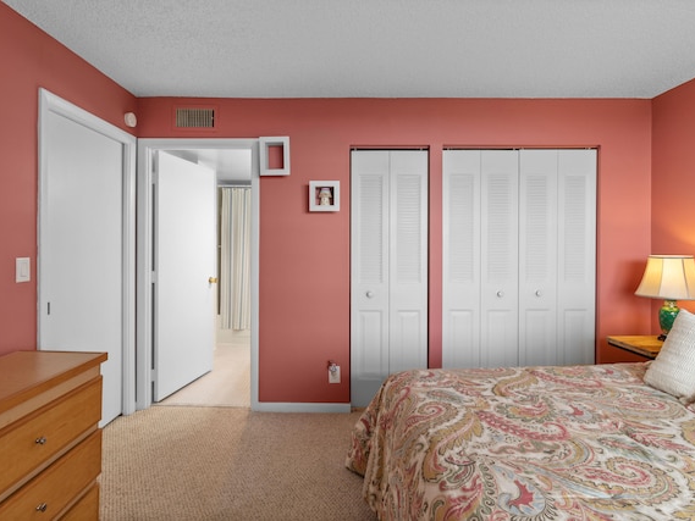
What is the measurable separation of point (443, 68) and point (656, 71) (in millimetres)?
1460

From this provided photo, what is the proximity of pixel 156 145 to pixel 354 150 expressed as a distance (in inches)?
62.1

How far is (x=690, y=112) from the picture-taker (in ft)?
9.61

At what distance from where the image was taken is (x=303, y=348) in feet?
10.6

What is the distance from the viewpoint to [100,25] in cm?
217

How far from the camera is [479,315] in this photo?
3.27 meters

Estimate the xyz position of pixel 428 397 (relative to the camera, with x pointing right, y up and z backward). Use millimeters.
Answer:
(349, -596, -1763)

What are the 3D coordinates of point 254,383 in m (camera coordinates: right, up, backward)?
(-0.74, -0.98, -3.20)

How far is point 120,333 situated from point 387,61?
2.73 m

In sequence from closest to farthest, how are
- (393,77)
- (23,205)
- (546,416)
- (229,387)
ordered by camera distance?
(546,416) < (23,205) < (393,77) < (229,387)

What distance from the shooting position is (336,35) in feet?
7.55

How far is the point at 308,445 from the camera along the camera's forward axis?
2645mm

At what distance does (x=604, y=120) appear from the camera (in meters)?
3.26

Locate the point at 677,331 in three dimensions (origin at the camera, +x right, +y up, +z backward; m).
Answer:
(1.64, -0.35, -2.04)

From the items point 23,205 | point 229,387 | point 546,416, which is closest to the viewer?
point 546,416

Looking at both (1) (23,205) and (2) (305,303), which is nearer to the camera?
(1) (23,205)

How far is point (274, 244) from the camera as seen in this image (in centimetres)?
321

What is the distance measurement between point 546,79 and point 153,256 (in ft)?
10.7

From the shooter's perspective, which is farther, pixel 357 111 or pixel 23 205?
pixel 357 111

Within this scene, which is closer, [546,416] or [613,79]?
[546,416]

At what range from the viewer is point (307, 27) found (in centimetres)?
222

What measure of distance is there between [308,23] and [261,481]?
2529 mm

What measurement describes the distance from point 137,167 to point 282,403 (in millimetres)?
2191
